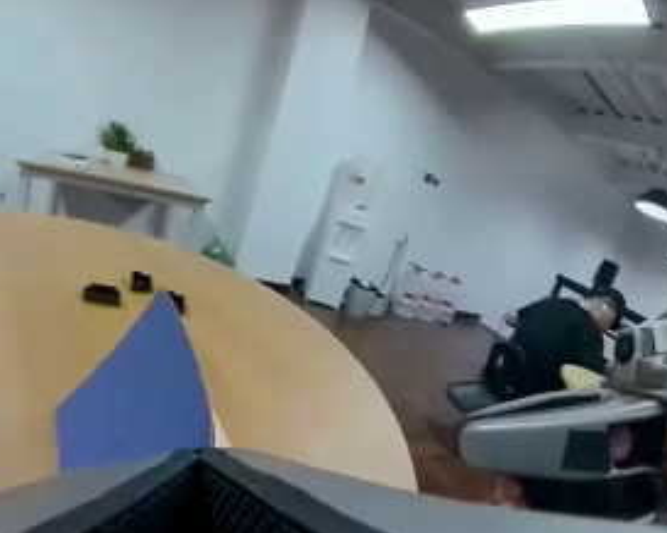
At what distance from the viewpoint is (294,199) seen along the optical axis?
115.59 inches

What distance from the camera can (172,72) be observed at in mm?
2292

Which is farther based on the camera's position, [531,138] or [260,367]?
[531,138]

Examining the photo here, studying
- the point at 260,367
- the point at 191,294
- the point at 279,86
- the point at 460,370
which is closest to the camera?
the point at 260,367

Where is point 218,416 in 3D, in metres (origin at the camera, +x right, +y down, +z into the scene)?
(-0.108, 0.154, 0.345)

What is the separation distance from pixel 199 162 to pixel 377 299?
6.511ft

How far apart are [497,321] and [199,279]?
5.27 meters

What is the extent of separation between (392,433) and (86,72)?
2.76 m

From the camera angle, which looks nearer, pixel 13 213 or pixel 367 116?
pixel 13 213

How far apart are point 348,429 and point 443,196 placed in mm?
3865

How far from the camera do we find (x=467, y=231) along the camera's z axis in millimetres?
4355

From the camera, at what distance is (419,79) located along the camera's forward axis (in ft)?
11.11

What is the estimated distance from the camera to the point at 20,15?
1.58m

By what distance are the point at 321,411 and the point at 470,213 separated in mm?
4213

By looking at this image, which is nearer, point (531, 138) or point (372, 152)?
point (372, 152)

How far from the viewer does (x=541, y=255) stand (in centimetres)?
527.0

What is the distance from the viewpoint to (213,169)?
2.72 m

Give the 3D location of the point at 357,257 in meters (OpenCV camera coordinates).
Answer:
(0.239, -0.083, 3.717)

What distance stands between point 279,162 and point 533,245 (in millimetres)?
3920

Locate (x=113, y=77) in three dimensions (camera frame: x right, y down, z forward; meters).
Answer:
(-1.430, -1.367, 2.083)

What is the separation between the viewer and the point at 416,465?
5.495ft

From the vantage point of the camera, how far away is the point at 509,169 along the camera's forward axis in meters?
4.39

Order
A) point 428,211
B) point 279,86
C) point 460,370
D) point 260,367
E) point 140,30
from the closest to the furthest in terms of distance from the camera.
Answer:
point 260,367
point 140,30
point 279,86
point 460,370
point 428,211
